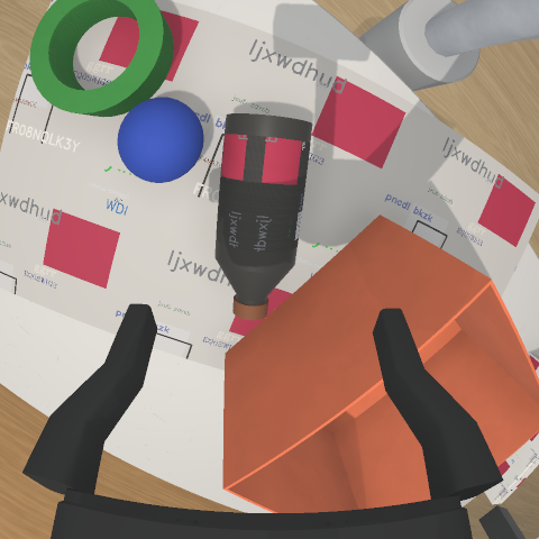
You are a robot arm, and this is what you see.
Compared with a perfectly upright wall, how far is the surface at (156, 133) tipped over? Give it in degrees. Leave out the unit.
80
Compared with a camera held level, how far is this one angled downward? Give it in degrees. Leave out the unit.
70
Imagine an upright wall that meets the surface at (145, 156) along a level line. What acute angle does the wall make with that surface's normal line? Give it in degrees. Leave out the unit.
23
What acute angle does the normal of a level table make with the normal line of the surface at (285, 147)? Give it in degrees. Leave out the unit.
19
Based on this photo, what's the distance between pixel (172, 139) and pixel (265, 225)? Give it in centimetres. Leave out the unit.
8.8
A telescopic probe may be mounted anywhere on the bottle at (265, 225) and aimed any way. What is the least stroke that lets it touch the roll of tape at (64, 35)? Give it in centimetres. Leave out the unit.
6.4
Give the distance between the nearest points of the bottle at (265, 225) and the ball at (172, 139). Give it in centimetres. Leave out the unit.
1.5
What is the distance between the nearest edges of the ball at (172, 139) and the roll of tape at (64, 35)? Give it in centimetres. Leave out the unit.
0.7
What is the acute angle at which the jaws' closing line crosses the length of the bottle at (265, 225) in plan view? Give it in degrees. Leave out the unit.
85
